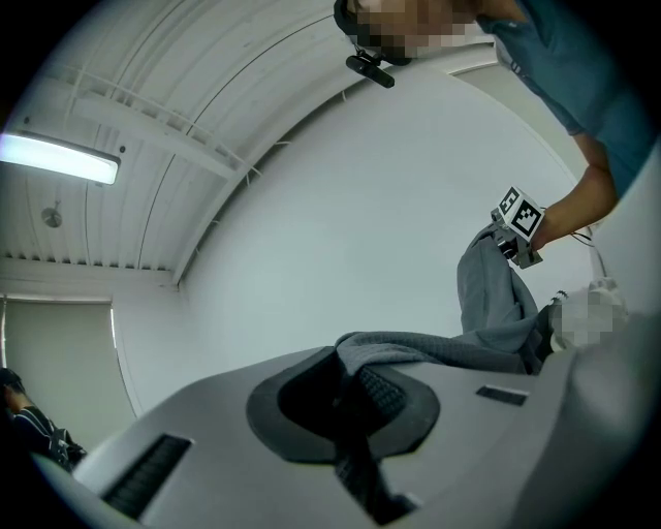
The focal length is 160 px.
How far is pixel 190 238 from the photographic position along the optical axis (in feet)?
4.583

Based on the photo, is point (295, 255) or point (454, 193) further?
point (295, 255)

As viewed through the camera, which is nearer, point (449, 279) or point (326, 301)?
point (449, 279)

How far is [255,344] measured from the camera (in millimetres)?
1191

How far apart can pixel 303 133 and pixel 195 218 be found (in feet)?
4.702

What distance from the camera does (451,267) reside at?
2.327 ft

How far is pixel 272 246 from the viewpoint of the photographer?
45.35 inches

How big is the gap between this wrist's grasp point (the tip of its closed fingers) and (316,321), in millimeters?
935

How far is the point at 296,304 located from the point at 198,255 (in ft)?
5.226

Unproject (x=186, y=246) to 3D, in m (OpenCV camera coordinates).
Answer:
(-1.707, -0.235, 1.434)

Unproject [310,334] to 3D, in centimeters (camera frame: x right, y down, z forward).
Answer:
(-14.5, 45.7, 99.6)

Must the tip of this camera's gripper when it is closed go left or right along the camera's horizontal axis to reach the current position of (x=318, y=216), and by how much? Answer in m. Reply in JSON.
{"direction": "left", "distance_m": 0.097}

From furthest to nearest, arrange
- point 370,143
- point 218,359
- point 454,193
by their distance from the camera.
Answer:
point 218,359 > point 370,143 > point 454,193

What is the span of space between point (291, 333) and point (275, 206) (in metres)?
0.983

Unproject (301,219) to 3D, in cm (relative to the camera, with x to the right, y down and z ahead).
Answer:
(-21.7, -33.1, 106.4)

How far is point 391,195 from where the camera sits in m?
0.845

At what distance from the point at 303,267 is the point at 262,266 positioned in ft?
1.249

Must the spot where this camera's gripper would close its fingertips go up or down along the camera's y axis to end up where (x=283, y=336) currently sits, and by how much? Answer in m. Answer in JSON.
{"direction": "down", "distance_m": 0.469}

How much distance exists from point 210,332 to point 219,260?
87.0 centimetres

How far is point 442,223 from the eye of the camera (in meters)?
0.736

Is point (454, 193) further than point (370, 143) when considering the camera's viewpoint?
No

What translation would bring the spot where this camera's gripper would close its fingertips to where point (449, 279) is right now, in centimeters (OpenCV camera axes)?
(61.4, 1.6, 59.9)

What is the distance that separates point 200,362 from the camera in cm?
144.8

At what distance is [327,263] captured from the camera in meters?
0.977

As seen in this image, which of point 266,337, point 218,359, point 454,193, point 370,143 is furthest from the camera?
point 218,359

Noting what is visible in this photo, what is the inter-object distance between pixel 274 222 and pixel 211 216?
31.59 inches

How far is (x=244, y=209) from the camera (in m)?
1.301
